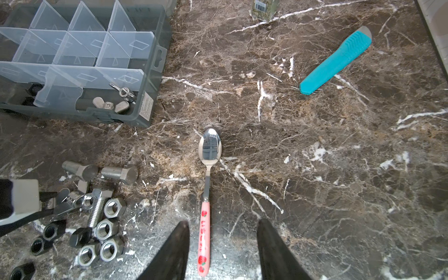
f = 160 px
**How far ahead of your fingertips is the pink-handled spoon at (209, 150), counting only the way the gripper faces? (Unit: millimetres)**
About 130 millimetres.

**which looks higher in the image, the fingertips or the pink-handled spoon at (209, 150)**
The pink-handled spoon at (209, 150).

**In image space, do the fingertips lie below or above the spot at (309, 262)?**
Above.

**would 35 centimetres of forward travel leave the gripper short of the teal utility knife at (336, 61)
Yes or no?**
No.

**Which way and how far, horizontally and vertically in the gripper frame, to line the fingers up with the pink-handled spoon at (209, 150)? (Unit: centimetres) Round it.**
Left: 2 centimetres / down: 3 centimetres.

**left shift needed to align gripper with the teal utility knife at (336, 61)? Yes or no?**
No.

